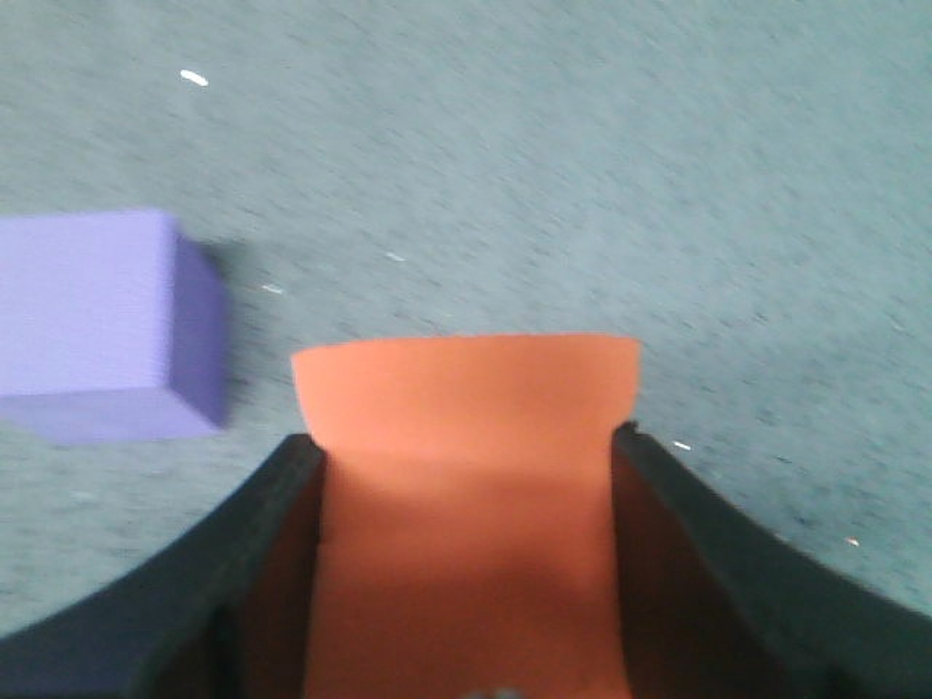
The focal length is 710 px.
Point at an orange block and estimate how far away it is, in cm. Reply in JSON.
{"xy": [468, 575], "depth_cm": 10.6}
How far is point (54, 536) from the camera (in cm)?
25.5
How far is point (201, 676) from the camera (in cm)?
6.7
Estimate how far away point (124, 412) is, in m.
0.235
